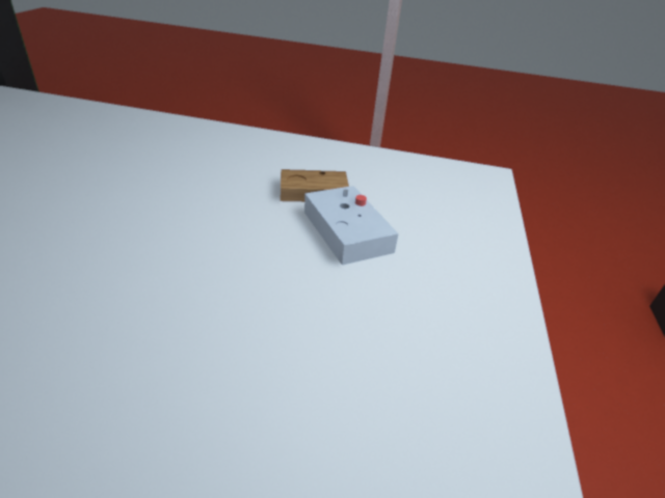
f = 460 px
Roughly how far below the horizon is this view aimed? 37 degrees
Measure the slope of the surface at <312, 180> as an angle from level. 1 degree
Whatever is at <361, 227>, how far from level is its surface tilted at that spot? 0 degrees
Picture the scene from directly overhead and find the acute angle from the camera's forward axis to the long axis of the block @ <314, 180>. 82 degrees
